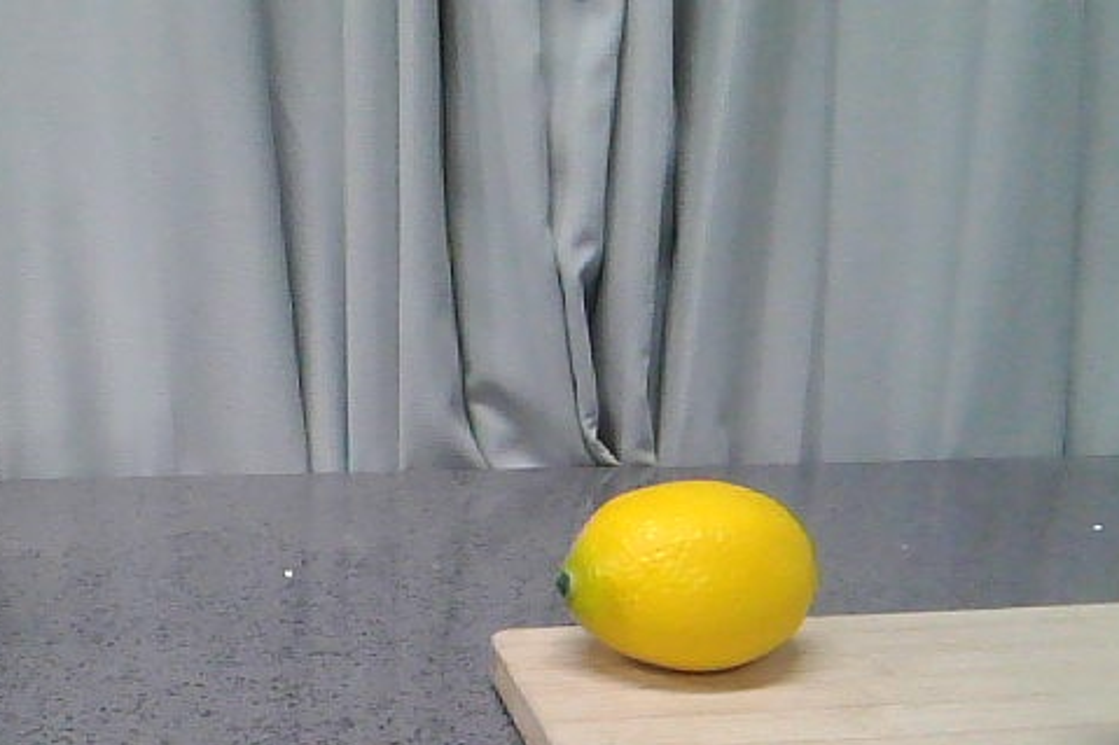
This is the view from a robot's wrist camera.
For a two-finger grasp, how wide is the lemon?
about 0.086 metres
Guess how far the lemon is from the lens.
about 0.367 metres
